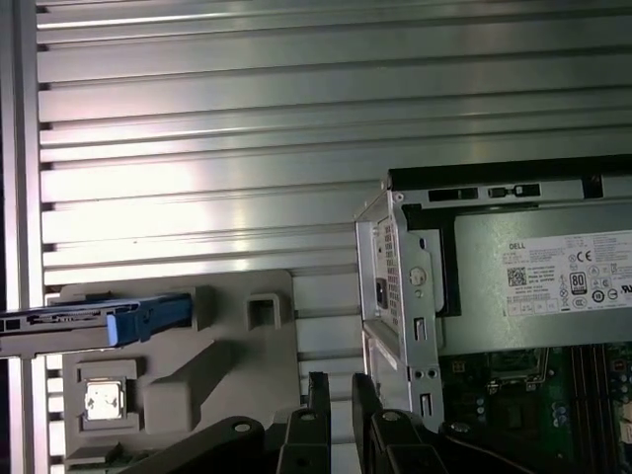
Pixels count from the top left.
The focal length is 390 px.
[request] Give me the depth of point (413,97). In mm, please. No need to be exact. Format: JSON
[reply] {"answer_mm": 382}
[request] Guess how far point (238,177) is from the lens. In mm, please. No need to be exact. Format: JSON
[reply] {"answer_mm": 376}
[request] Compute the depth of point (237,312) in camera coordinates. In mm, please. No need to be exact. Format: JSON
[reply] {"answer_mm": 364}
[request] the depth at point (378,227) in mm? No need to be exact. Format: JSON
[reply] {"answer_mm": 331}
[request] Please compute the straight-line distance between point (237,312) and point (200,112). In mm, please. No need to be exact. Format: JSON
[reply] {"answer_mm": 197}
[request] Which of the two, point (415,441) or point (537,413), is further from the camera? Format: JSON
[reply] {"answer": "point (537,413)"}
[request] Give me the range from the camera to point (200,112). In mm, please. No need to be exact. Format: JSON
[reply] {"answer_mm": 379}
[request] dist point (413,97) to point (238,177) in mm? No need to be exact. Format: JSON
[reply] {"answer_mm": 188}
